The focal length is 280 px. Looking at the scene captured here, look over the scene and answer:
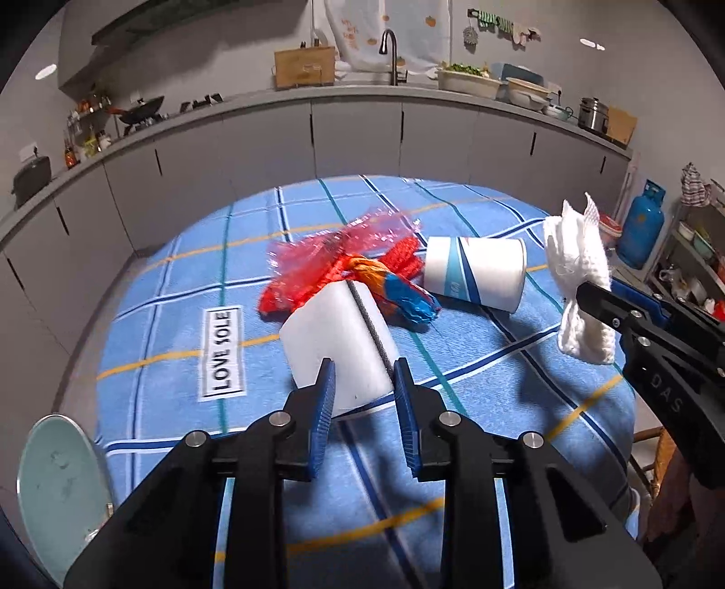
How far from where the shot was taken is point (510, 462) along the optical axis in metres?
0.063

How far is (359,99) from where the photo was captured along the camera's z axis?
105.7cm

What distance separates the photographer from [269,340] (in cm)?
21.7

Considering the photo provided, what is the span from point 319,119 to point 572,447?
1385 millimetres

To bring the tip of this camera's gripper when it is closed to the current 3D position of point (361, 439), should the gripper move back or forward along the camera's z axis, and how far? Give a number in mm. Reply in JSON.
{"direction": "forward", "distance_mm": 31}

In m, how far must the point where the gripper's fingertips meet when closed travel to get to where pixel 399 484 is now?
0.077

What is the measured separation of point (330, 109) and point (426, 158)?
548 millimetres

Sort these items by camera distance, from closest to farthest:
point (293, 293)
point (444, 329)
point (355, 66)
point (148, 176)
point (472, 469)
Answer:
point (472, 469) → point (293, 293) → point (444, 329) → point (148, 176) → point (355, 66)

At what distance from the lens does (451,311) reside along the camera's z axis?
24.5cm

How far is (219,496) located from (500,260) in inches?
9.29

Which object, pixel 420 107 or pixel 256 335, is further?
pixel 420 107

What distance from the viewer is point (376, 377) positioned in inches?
4.45

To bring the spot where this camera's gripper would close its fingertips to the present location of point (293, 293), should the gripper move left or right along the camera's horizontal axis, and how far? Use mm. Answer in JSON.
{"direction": "left", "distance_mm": 51}

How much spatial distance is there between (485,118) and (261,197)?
4.420ft

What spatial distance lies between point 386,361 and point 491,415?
0.353 feet

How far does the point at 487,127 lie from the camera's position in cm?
119.1

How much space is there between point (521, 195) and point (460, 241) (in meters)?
1.679

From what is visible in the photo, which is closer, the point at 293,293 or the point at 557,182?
the point at 293,293

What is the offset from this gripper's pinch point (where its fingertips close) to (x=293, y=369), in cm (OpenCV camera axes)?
(-3.6, 0.3, 1.2)

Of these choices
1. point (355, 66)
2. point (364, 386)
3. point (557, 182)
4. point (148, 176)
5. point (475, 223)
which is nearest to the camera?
point (364, 386)

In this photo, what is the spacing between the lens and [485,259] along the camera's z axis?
217mm

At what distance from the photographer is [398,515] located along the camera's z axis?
11.9 cm

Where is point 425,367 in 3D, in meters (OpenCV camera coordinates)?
(0.047, 0.052, 0.203)

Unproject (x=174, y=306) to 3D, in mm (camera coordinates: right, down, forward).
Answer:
(-189, 9, 234)

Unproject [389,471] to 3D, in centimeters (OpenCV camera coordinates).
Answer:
(1.6, 10.4, 14.4)

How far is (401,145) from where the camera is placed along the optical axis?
1.241m
